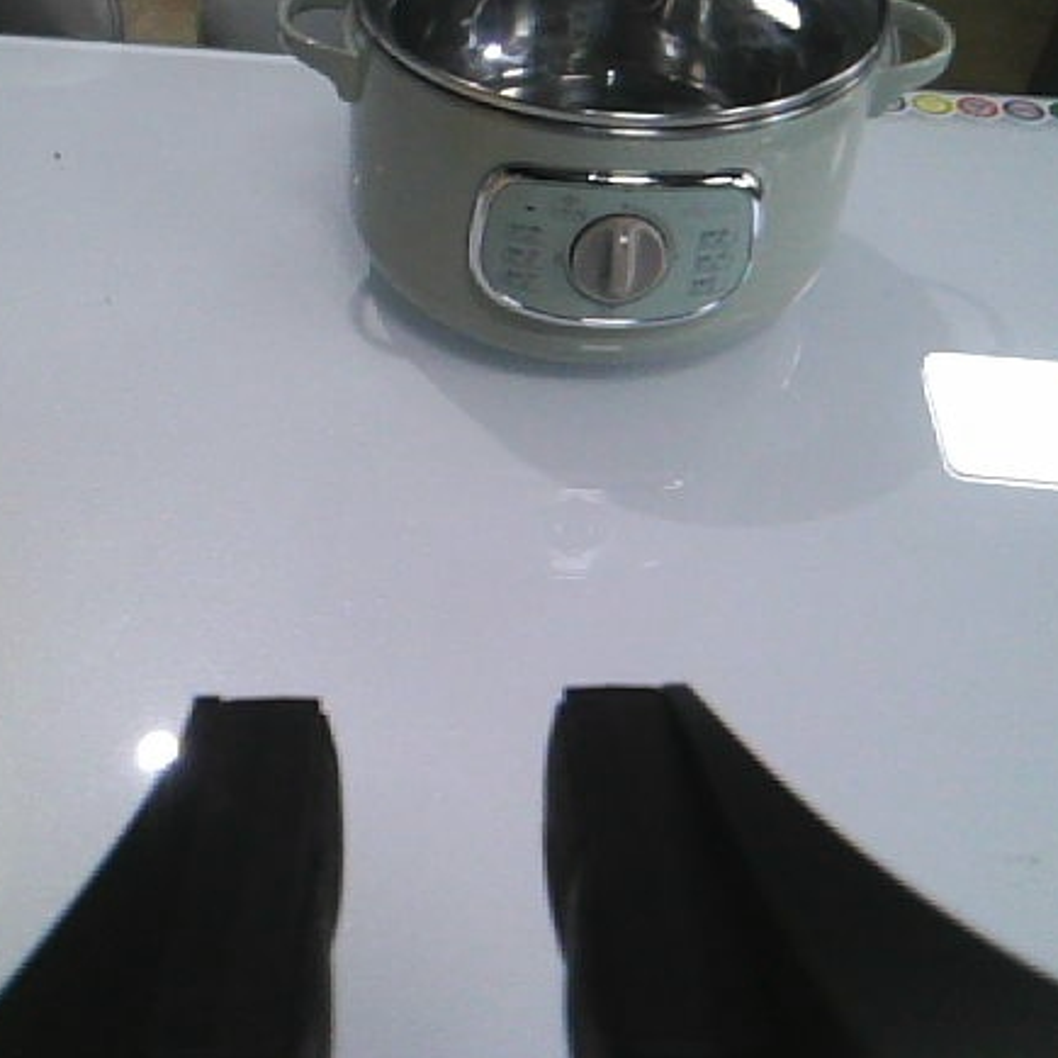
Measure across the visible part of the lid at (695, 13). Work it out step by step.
Actual size ~ 23.3 cm
Endpoints: (356, 13), (886, 13)
Size in the image = 886 - 356 = 530 px
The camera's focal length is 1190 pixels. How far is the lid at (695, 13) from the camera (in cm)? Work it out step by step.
Distance from the camera = focal length * actual size / size in the image = 1190 * 23.3 / 530 = 52.3 cm
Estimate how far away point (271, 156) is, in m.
0.709
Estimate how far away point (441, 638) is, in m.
0.468
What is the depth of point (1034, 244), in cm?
66.3
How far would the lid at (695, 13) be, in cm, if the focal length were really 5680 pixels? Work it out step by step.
Distance from the camera = focal length * actual size / size in the image = 5680 * 23.3 / 530 = 249.7 cm
